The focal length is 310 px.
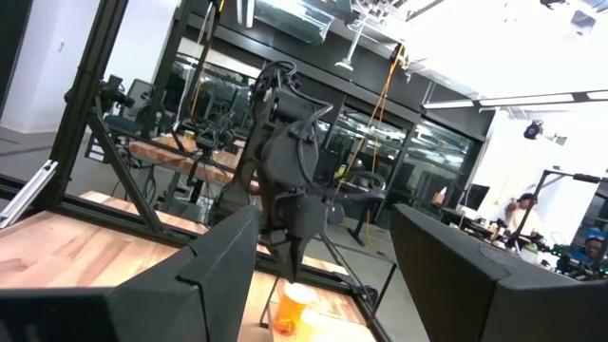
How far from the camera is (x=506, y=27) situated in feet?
10.129

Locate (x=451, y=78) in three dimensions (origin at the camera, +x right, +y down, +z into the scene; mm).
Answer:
(2172, -1361, 4479)

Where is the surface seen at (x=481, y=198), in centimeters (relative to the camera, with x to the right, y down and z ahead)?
(258.1, 40.1, 443.3)

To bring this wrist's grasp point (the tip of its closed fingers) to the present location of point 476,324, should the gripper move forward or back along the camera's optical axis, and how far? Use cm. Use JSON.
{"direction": "back", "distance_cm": 4.6}

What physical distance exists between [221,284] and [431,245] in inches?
2.08

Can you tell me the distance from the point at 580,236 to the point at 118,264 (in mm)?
4614

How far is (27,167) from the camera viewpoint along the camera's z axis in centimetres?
249.7

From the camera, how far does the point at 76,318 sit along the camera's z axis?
3.3cm

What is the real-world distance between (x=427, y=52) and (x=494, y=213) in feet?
7.887

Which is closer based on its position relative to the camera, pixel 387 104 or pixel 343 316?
pixel 343 316

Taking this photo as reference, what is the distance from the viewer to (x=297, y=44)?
4331 millimetres

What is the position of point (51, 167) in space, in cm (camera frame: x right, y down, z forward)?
(-54.6, -0.6, 65.2)

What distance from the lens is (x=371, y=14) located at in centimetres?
348.7

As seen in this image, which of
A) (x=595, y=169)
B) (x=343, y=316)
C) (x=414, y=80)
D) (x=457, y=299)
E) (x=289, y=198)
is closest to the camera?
(x=457, y=299)

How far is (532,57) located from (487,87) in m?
1.010

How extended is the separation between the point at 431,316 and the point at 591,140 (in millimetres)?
5041

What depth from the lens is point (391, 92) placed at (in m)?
4.621

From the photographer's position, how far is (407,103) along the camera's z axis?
467.2 cm

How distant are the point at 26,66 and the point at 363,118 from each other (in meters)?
3.960

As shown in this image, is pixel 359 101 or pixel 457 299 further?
pixel 359 101

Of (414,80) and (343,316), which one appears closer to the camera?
(343,316)

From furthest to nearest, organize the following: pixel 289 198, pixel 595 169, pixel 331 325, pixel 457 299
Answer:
pixel 595 169, pixel 331 325, pixel 289 198, pixel 457 299

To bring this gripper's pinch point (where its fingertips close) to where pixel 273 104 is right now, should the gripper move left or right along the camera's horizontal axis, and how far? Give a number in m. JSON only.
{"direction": "left", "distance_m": 0.053}

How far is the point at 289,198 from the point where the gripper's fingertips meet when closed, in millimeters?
284

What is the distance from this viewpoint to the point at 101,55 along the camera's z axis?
2.123 ft

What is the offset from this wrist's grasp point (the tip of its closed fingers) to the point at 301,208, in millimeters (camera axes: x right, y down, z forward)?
(-14, 30, 280)

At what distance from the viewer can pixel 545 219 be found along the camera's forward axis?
12.307 ft
